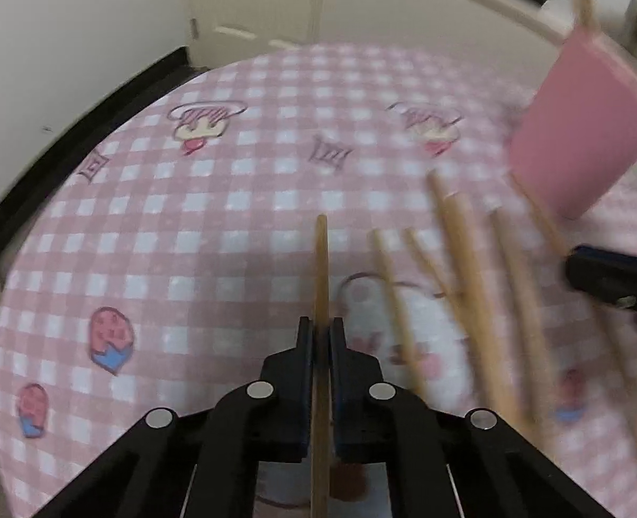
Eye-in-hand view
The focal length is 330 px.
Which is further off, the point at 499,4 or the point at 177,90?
point at 499,4

